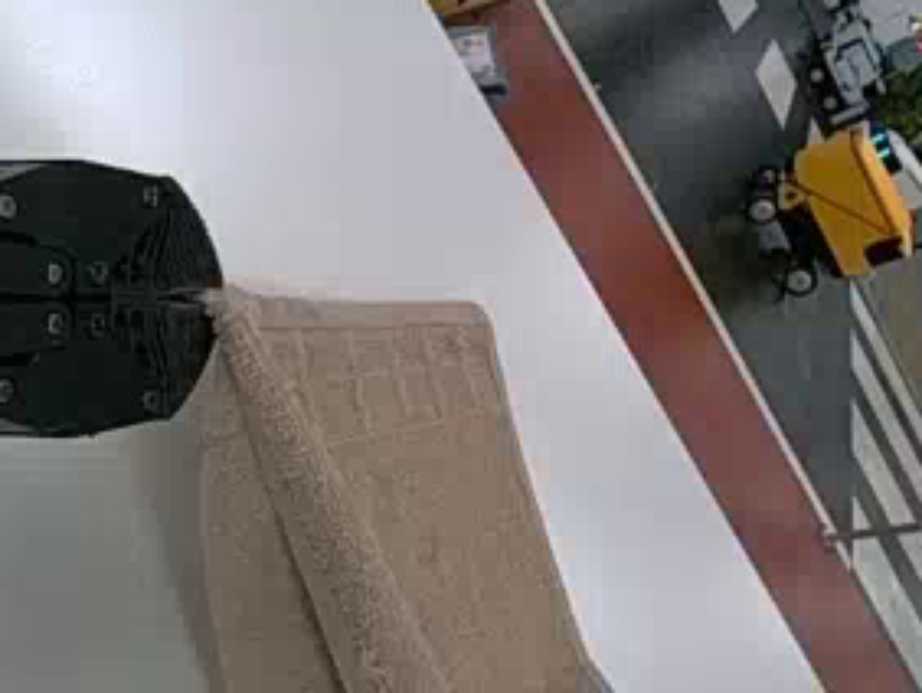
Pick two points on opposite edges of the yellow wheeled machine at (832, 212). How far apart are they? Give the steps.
True span ≈ 79.2 cm
Edges: (806, 149), (859, 275)
Apparent span = √((859 - 806)² + (275 - 149)²) = 137 px
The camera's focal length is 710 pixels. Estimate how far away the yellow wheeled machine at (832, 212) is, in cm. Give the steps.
Depth = focal length × true span / apparent span = 710 × 79.2 / 137 = 410.5 cm
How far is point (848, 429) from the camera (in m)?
4.372
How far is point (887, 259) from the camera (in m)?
3.952
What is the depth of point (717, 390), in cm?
306.6
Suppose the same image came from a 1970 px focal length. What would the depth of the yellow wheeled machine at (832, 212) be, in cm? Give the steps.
Depth = focal length × true span / apparent span = 1970 × 79.2 / 137 = 1138.9 cm
